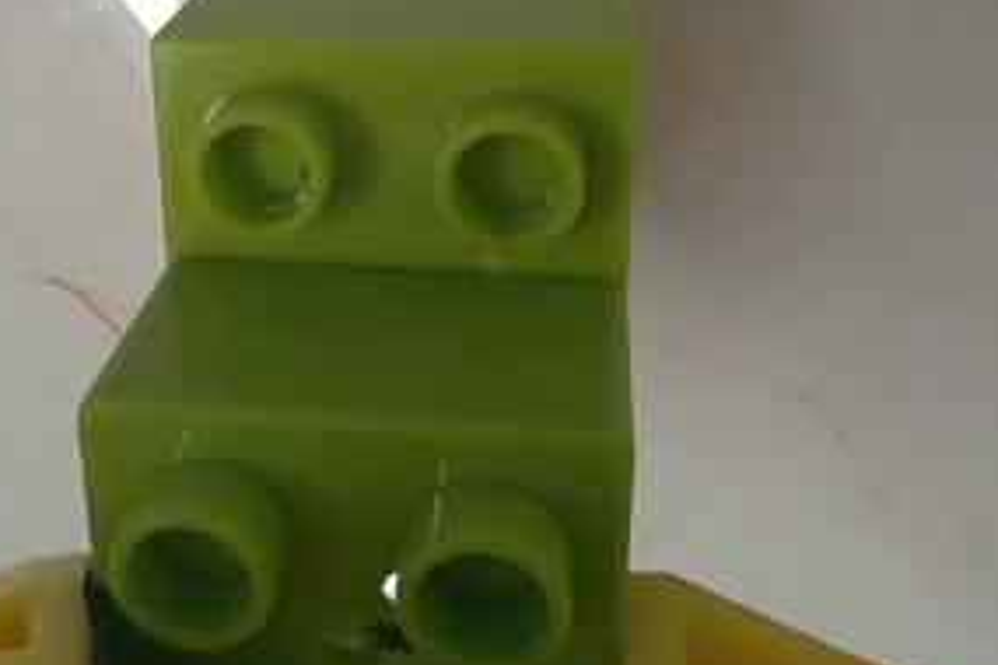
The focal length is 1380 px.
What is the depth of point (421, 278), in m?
0.09
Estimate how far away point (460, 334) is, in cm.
8.7
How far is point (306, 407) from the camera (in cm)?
8.0
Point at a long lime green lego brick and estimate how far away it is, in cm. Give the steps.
Pixel: (355, 113)
Endpoints: (160, 105), (635, 127)
Size in pixels = sqrt((635 - 160)^2 + (127 - 105)^2) = 476 px
Physical size: about 3.2 cm
Depth = focal length * physical size / size in pixels = 1380 * 3.2 / 476 = 9.3 cm
